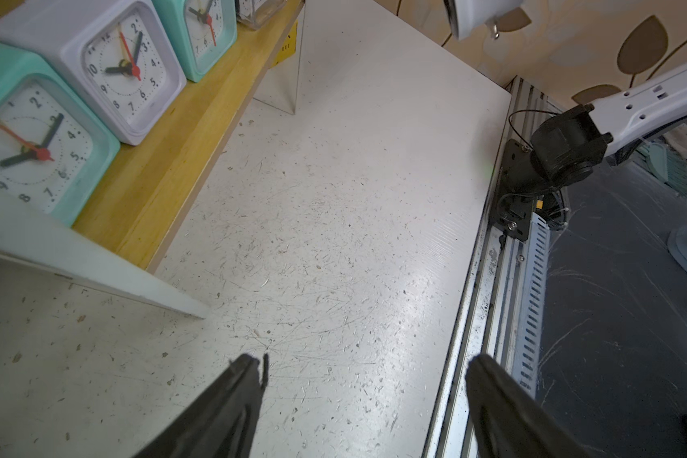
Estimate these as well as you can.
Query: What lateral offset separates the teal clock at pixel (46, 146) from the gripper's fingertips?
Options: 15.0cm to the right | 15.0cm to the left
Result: 15.0cm to the left
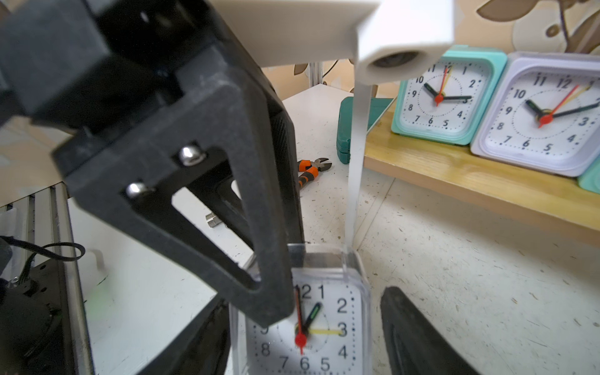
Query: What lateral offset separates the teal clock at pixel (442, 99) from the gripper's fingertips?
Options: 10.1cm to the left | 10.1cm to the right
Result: 10.1cm to the right
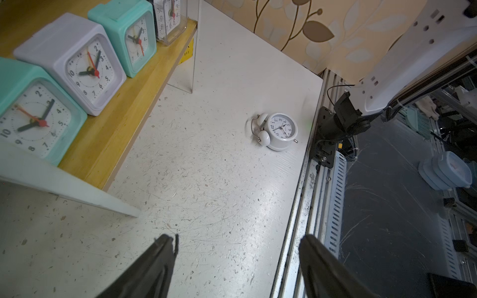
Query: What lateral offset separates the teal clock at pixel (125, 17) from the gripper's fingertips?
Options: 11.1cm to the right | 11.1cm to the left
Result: 11.1cm to the left
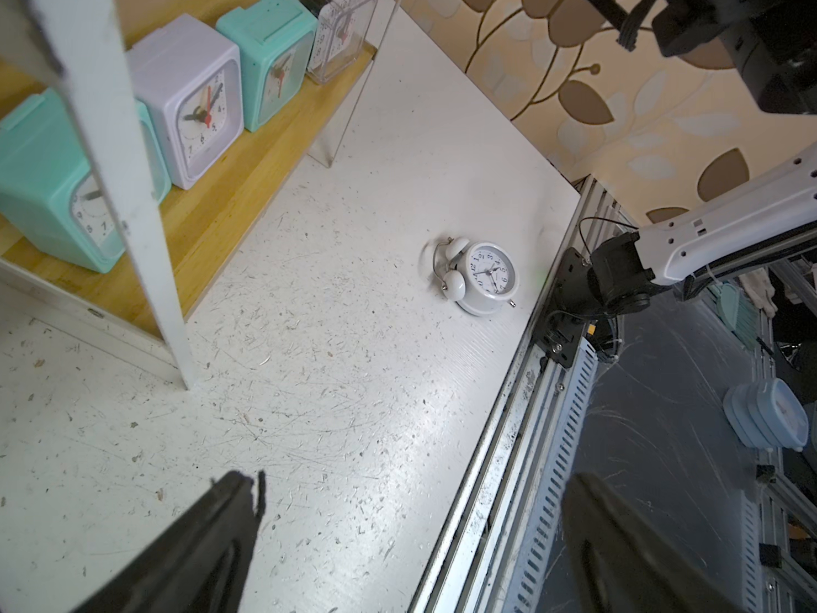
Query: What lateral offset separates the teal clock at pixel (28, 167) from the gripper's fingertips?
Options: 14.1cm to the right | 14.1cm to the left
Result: 14.1cm to the left
